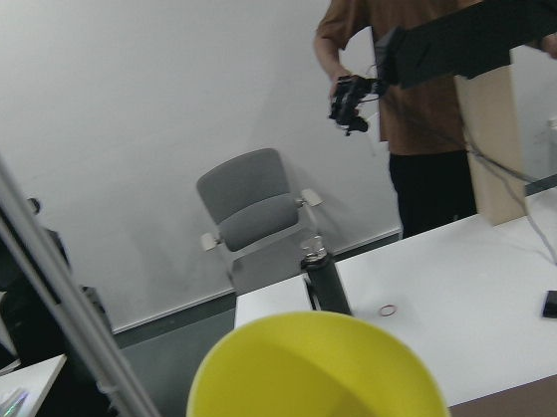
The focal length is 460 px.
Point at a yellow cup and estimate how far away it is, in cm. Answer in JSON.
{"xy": [301, 393], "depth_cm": 17.3}
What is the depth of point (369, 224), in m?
2.752
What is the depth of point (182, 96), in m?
2.386
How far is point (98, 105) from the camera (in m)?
2.392
